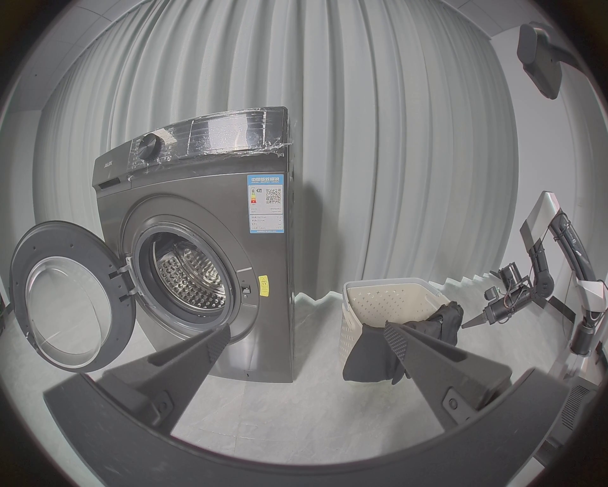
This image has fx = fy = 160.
Please report the distance between the lens and the laundry basket at (393, 298). A rough figure will do. Answer in a sentence. -> I'd say 66 centimetres.
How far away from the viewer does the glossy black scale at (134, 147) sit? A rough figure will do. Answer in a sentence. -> I don't see the glossy black scale anywhere in the frame.
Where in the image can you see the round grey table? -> I'd need a view that shows the round grey table, and this one doesn't.
Find the dark clothes. Give the pixel, then the depth in cm. -> (367, 356), 39 centimetres
How far is the point at (326, 290) from where the picture was taken? A rough figure will do. Tell me briefly. -> Looks like 107 centimetres.
